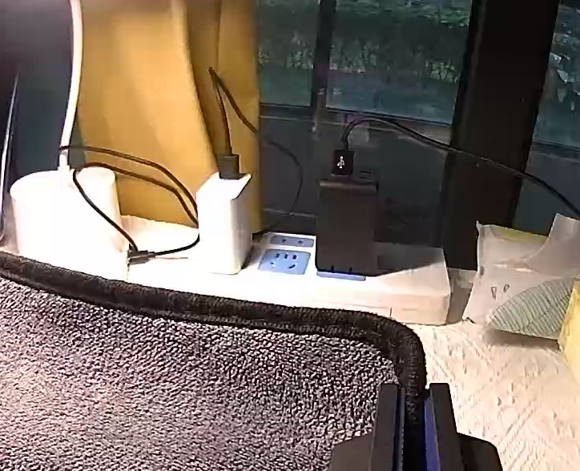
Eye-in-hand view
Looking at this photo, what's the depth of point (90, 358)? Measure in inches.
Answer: I'd say 6.3 inches.
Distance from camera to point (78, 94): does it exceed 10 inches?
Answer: Yes.
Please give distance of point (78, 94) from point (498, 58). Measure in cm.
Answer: Best guess: 36.3 centimetres.
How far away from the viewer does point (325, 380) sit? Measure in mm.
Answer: Its depth is about 138 millimetres.
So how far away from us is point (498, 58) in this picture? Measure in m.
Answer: 0.393 metres or so.
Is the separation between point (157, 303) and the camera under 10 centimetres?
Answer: No.
